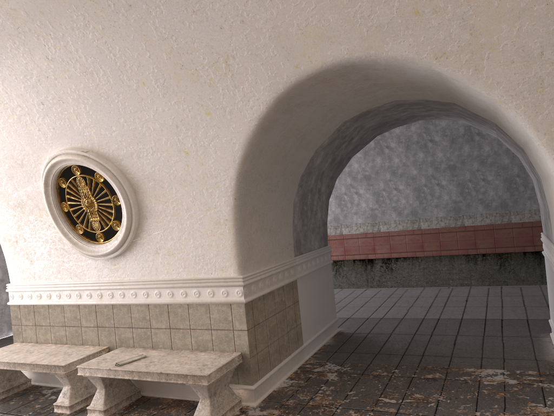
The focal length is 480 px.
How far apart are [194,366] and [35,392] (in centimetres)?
249

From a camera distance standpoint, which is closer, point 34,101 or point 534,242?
point 34,101

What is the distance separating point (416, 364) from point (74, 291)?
3892mm

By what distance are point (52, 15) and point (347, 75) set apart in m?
2.37

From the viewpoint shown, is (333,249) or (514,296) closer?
(514,296)

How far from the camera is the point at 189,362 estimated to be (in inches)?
174

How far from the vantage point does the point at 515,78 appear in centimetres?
320

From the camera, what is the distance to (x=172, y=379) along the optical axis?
4172 mm

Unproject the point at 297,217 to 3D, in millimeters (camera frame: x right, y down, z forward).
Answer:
(254, 115, 5841)

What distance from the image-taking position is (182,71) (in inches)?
155

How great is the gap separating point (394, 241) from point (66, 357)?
875 centimetres

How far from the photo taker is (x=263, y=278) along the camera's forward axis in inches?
192

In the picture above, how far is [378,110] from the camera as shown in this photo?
5.46m

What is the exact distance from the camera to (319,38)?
3431 mm

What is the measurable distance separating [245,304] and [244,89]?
199 cm

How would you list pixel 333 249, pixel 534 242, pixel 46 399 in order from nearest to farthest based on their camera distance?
pixel 46 399 → pixel 534 242 → pixel 333 249

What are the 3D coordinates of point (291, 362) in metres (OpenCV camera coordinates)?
(0.16, 1.72, 5.35)

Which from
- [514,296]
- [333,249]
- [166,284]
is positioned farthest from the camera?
[333,249]

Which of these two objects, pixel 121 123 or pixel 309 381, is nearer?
pixel 121 123

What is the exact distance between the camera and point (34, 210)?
5.49 meters

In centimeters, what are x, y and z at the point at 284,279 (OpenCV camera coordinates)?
(9, 80, 539)

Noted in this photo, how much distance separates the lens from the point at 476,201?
1117 centimetres

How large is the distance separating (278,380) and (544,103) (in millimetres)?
3564
